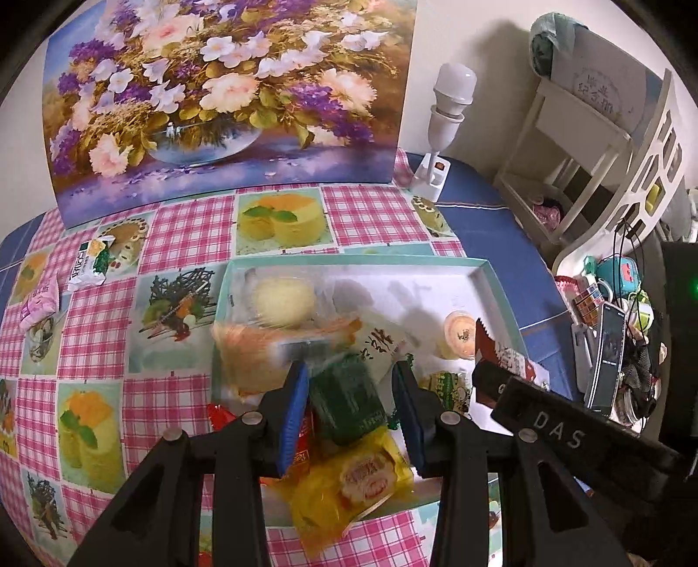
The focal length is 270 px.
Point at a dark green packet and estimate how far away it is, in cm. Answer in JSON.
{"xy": [345, 401], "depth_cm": 16.9}
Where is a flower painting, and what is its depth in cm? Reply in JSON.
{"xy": [227, 96], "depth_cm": 24.9}
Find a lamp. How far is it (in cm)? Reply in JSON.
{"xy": [445, 118], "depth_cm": 21.9}
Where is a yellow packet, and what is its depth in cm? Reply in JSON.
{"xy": [349, 484], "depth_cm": 13.4}
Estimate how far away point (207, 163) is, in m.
0.307
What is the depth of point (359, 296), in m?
0.276
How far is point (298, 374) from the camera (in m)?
0.108
